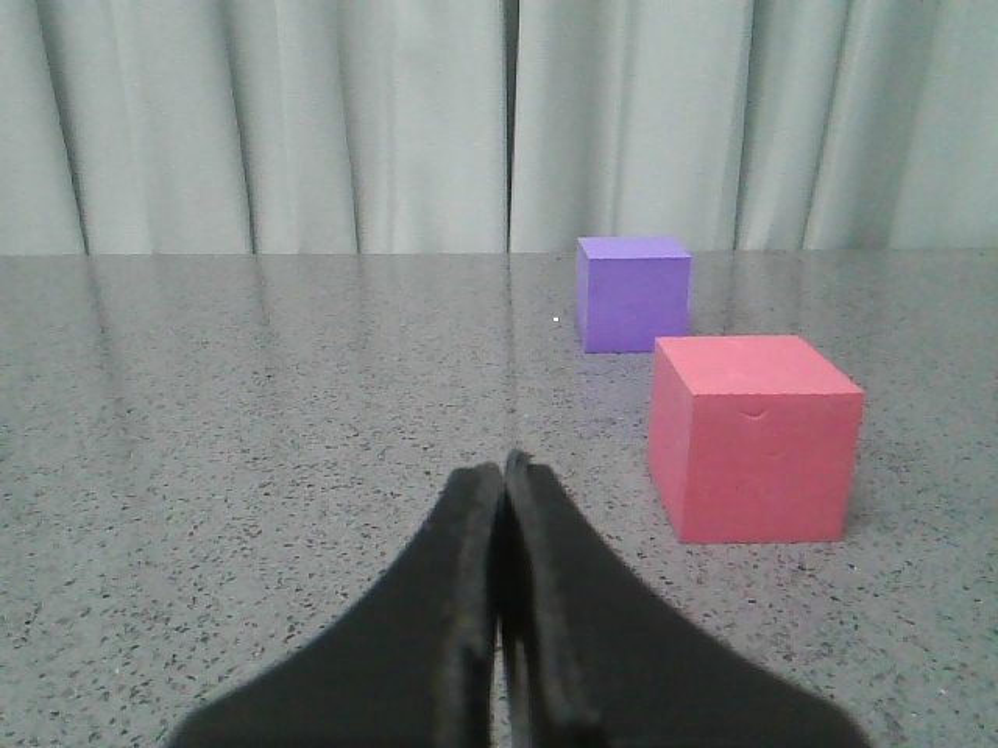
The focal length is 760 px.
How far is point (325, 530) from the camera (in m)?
0.29
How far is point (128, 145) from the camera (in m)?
0.68
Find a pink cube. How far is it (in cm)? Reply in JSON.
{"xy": [753, 421], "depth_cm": 26.6}
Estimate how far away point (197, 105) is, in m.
0.66
